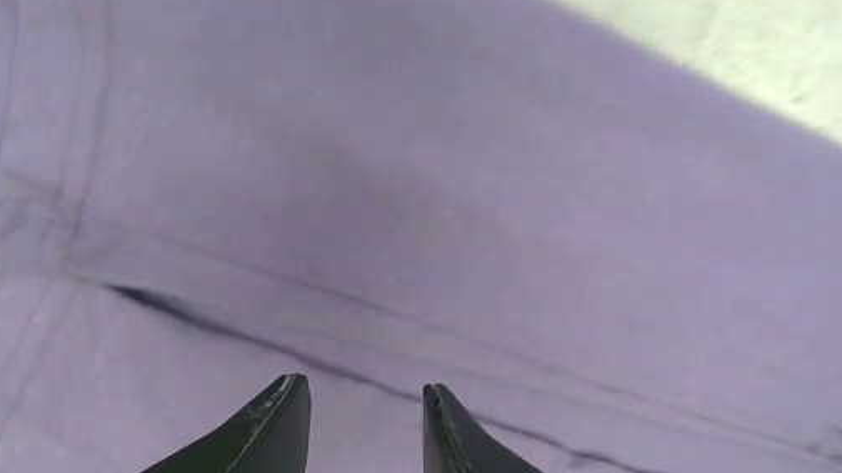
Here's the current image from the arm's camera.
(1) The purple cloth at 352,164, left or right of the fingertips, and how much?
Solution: left by 0.005m
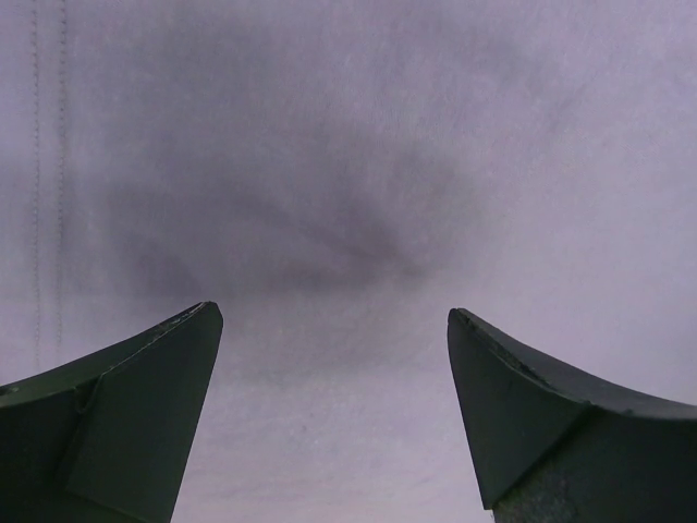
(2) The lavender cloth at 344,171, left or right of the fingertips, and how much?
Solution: right by 0.004m
